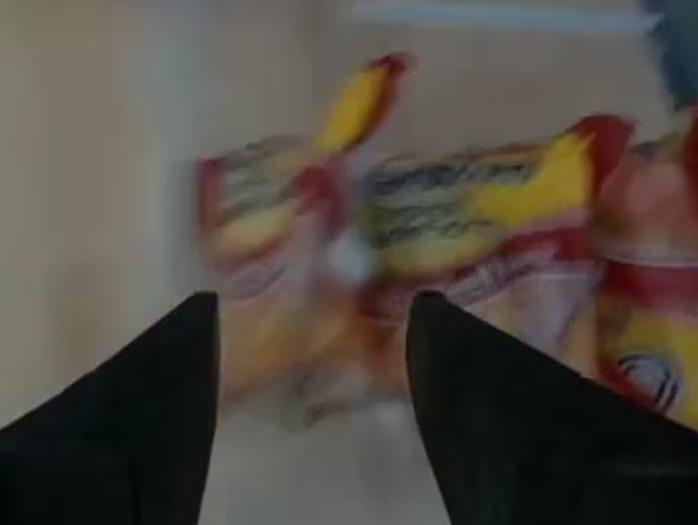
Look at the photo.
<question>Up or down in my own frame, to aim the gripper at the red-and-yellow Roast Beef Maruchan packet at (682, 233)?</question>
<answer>It's down.</answer>
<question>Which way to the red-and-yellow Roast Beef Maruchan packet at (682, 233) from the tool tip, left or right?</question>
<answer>Pretty sure it's right.</answer>
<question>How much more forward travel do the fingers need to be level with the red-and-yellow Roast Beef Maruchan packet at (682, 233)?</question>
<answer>Something like 4.3 inches.</answer>
